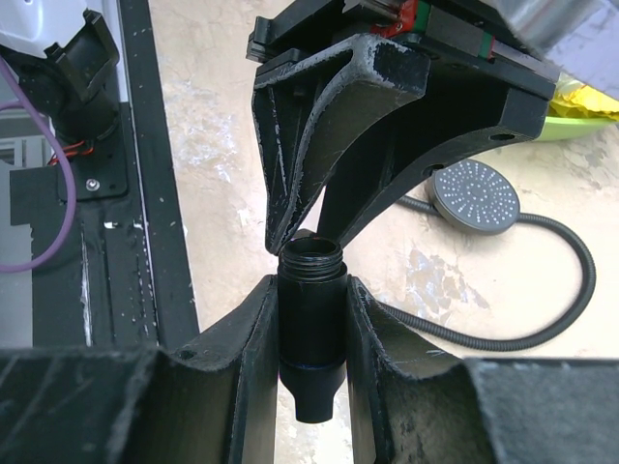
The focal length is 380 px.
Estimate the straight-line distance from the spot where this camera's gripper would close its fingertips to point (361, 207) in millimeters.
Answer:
44

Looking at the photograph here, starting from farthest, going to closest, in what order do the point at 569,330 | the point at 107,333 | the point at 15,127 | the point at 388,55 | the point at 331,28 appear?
1. the point at 569,330
2. the point at 15,127
3. the point at 107,333
4. the point at 331,28
5. the point at 388,55

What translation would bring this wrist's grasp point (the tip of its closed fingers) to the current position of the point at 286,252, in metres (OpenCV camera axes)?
(-0.008, -0.013, -0.028)

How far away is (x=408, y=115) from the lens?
0.148 meters

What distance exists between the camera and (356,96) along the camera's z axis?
0.105m

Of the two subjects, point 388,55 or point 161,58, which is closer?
point 388,55

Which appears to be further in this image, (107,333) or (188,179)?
(188,179)

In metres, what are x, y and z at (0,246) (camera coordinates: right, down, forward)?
(-0.321, 0.008, 0.381)

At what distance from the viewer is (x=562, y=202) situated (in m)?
0.547

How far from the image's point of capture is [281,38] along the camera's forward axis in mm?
147

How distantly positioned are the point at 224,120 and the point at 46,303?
28.8 centimetres

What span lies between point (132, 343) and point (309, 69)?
1.147 ft

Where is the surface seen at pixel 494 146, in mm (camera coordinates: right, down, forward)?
(63, -32, 134)

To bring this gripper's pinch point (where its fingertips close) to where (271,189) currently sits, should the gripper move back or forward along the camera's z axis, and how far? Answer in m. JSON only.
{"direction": "forward", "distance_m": 0.035}

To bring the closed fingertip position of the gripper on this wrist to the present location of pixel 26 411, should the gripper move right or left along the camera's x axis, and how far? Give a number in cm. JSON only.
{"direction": "left", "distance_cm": 2.2}

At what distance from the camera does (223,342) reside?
8.2 cm

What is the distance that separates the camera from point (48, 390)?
0.103 ft

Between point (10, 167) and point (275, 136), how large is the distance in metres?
0.398

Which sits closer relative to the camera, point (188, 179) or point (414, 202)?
point (188, 179)

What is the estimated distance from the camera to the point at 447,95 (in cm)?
13.2

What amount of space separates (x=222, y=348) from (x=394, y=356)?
35 mm

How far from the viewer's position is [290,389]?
0.131 m

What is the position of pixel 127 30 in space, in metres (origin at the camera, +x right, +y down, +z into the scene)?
(-0.260, -0.284, 0.514)

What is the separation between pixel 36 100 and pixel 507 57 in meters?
0.398

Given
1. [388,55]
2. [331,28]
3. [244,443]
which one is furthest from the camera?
[331,28]

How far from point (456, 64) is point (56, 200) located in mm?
439

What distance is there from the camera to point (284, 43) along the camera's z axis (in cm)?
15.0
